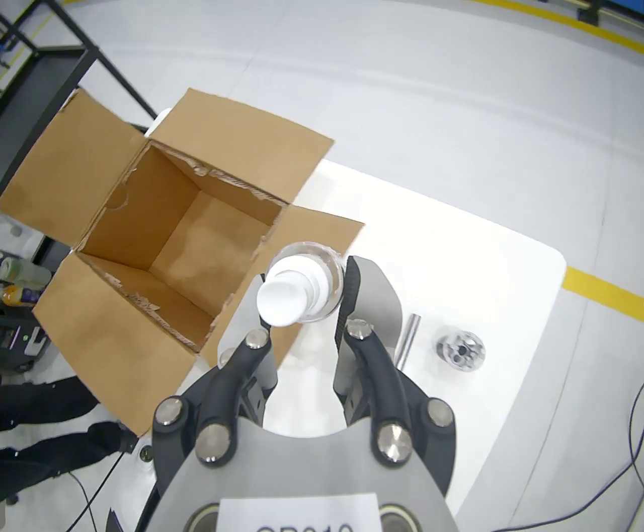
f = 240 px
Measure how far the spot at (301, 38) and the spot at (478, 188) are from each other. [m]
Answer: 1.468
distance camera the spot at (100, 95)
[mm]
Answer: 1558
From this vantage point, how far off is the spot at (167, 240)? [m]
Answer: 0.538
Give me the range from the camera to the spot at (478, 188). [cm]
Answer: 109.8
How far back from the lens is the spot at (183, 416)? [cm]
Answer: 7.1
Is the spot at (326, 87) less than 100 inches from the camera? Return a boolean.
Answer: true
